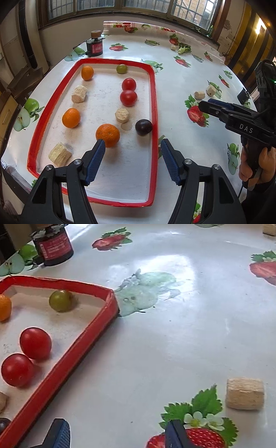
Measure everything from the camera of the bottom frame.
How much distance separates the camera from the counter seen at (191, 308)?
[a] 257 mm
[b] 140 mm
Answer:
[a] 257 mm
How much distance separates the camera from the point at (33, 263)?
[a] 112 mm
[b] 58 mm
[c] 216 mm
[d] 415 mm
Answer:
[d] 415 mm
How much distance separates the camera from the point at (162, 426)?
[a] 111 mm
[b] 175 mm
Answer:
[b] 175 mm
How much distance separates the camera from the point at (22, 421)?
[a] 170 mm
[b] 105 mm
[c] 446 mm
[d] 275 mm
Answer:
[a] 170 mm
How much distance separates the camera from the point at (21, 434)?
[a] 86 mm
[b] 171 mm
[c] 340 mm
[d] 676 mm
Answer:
[b] 171 mm
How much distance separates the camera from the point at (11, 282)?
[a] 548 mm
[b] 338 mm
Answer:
[b] 338 mm
